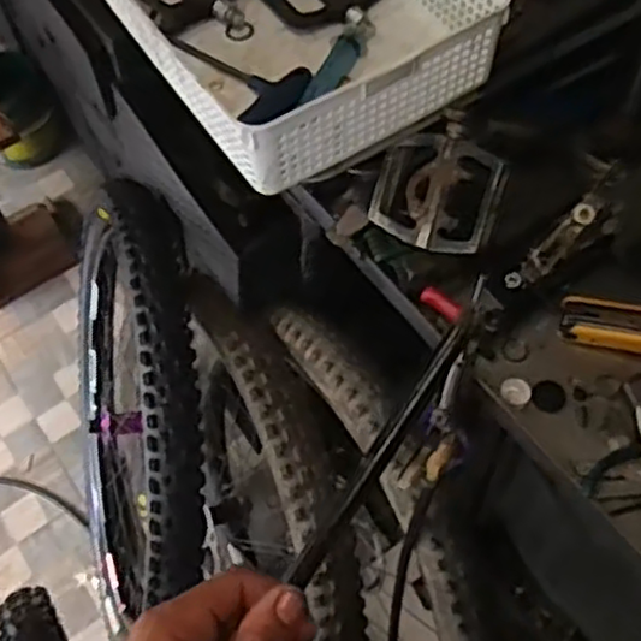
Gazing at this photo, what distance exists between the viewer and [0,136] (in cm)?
143.5

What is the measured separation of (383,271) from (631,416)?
228 mm

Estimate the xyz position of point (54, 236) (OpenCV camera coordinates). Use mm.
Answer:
(-556, -176, 1750)

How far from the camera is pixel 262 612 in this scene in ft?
1.244

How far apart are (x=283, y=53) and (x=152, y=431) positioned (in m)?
0.419

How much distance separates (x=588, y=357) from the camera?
0.672 m

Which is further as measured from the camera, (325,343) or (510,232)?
(325,343)

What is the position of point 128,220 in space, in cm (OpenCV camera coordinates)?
(-23.0, -11.9, 100.1)

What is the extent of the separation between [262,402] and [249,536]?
0.532 metres

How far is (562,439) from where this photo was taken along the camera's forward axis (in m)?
0.642

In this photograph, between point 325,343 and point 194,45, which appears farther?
point 325,343

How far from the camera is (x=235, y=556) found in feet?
4.367

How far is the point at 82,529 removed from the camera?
1.470 m

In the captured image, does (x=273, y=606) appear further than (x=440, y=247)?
No

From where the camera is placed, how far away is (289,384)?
90.8cm

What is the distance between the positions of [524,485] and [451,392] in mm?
158

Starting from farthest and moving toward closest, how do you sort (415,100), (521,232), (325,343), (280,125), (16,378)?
1. (16,378)
2. (325,343)
3. (521,232)
4. (415,100)
5. (280,125)

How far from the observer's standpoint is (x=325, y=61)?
70.5 centimetres

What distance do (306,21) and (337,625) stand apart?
0.597 metres

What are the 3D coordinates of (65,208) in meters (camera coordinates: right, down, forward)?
(-0.546, -0.239, 1.791)

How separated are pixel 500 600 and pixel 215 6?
2.055ft

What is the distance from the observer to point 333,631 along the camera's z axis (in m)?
0.869

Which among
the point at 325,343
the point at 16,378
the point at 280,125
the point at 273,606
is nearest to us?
the point at 273,606
